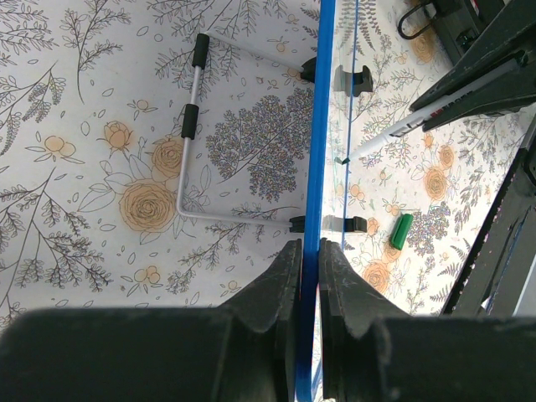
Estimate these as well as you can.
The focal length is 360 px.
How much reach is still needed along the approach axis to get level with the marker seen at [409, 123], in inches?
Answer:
The marker seen at [409, 123]: 5 inches.
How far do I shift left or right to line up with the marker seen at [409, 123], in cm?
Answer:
6 centimetres to the right, more or less.
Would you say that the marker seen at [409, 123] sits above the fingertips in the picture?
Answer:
Yes.
